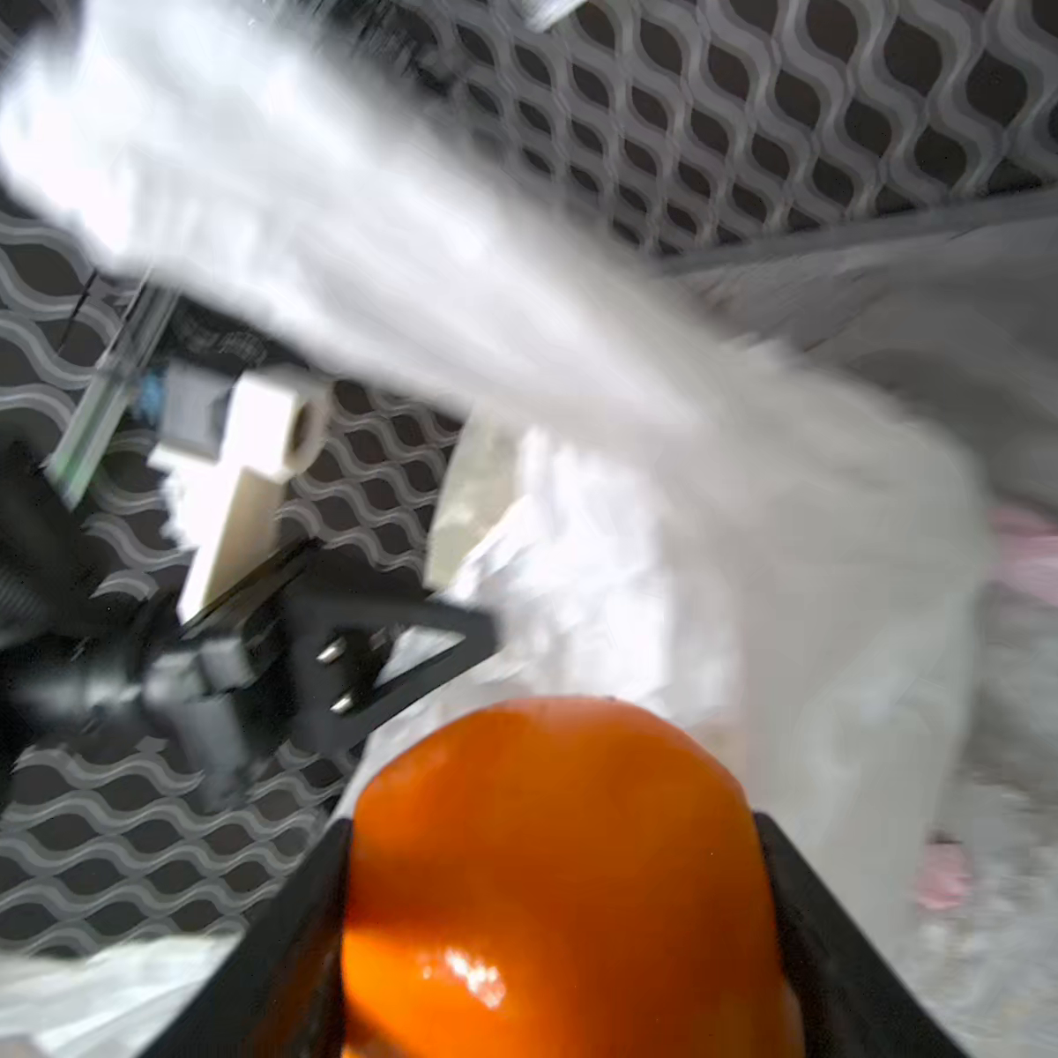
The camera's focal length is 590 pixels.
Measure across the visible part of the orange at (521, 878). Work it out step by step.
Real size ≈ 5.1 cm
Endpoints: (348, 878), (767, 878)
Apparent size = 767 - 348 = 419 px
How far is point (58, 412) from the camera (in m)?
0.519
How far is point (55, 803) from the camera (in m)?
0.571
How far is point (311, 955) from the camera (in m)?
0.061
